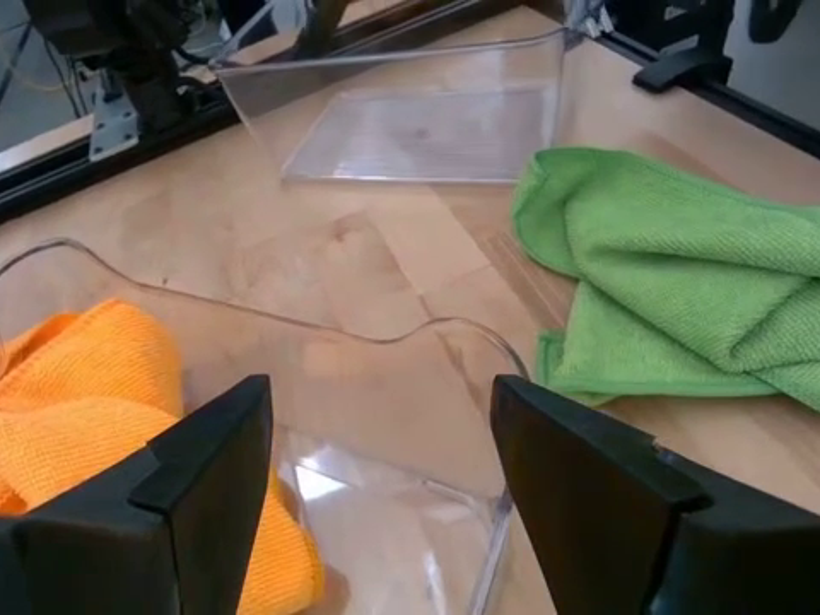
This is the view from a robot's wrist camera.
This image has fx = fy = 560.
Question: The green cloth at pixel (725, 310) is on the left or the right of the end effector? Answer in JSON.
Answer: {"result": "right"}

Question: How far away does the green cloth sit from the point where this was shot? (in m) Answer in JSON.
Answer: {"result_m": 0.224}

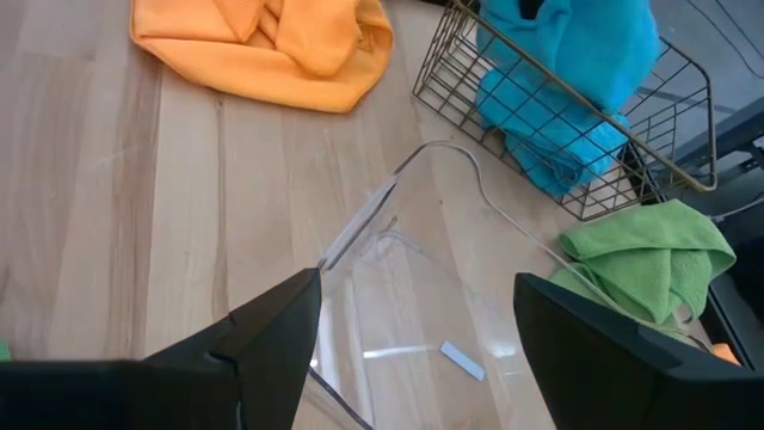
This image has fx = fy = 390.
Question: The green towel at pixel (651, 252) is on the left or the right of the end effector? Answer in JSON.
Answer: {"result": "right"}

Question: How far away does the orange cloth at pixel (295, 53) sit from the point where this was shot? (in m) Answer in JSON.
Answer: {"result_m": 0.349}

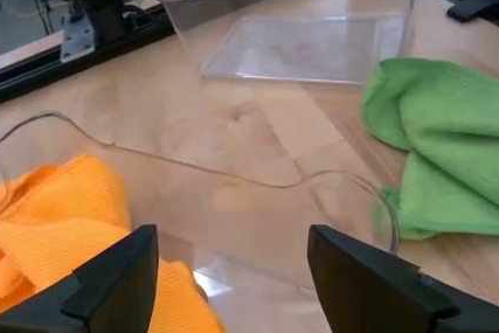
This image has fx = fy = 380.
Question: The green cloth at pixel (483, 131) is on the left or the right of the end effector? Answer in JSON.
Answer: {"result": "right"}

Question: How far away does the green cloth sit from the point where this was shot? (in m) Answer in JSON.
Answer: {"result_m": 0.232}

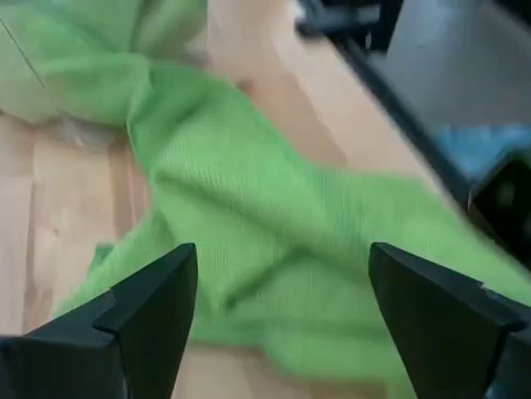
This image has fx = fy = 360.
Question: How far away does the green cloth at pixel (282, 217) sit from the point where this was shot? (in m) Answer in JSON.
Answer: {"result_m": 0.135}

